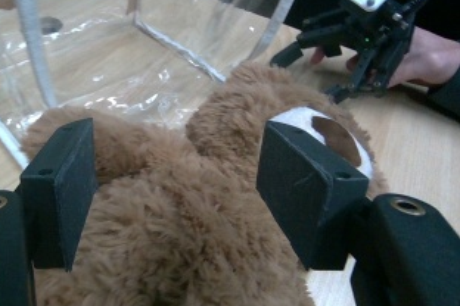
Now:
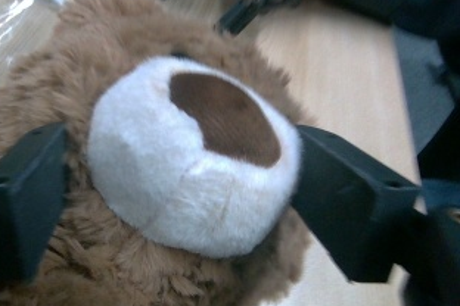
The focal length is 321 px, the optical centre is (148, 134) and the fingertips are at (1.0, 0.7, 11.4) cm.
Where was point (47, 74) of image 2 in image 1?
[241, 102]
